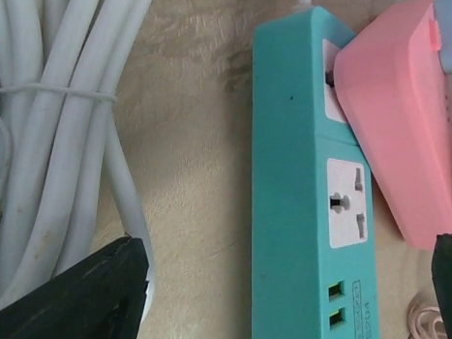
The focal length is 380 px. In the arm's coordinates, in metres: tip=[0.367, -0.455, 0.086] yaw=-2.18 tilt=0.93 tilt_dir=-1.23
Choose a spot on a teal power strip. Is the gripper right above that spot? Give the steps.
Teal power strip: at (314, 232)
Going straight down, the gripper lands at: (184, 245)
Error right in the picture ≈ 0.032 m
Error up in the picture ≈ 0.005 m
Picture right, in the arm's axes = (cos(yaw), sin(yaw)) = (cos(-2.18), sin(-2.18)) = (-0.572, -0.820)
Picture up, in the arm's axes = (-sin(yaw), cos(yaw)) = (0.820, -0.572)
Move = error right * picture right + error up * picture up = 0.032 * (-0.572, -0.820) + 0.005 * (0.820, -0.572) = (-0.014, -0.029) m
Goal = tip + move = (0.367, -0.455) + (-0.014, -0.029) = (0.353, -0.484) m
Distance to move = sqrt((-0.014)^2 + (-0.029)^2) = 0.032 m
Lined up (within 0.02 m)? 0.032 >= 0.02, so no
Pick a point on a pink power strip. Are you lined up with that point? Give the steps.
Pink power strip: at (391, 82)
Going straight down, the gripper lands at: (184, 245)
Error right in the picture ≈ 0.051 m
Error up in the picture ≈ 0.060 m
Picture right, in the arm's axes = (cos(yaw), sin(yaw)) = (cos(-2.18), sin(-2.18)) = (-0.572, -0.820)
Picture up, in the arm's axes = (-sin(yaw), cos(yaw)) = (0.820, -0.572)
Move = error right * picture right + error up * picture up = 0.051 * (-0.572, -0.820) + 0.060 * (0.820, -0.572) = (0.020, -0.076) m
Goal = tip + move = (0.367, -0.455) + (0.020, -0.076) = (0.387, -0.531) m
Distance to move = sqrt(0.020^2 + (-0.076)^2) = 0.079 m
Lined up (within 0.02 m)? 0.079 >= 0.02, so no
